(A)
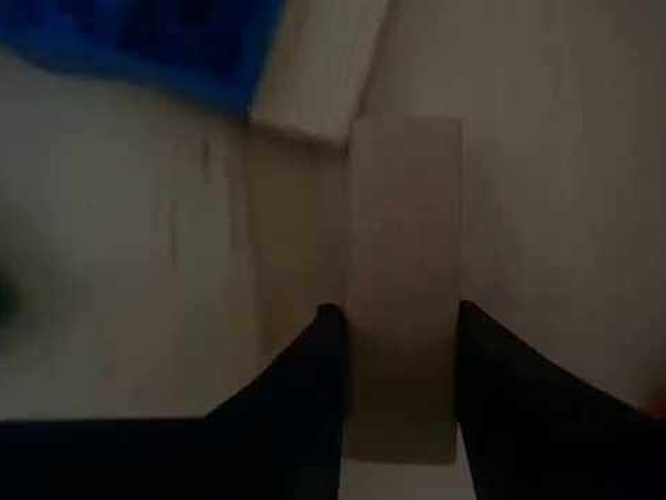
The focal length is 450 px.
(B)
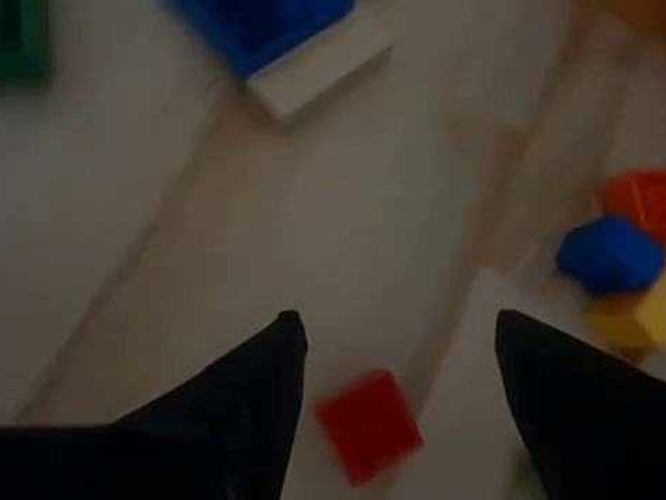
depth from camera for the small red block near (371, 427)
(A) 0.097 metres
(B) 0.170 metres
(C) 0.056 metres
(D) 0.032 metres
B
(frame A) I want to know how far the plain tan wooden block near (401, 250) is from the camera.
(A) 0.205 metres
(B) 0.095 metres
B
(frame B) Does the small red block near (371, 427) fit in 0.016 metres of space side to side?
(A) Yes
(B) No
B
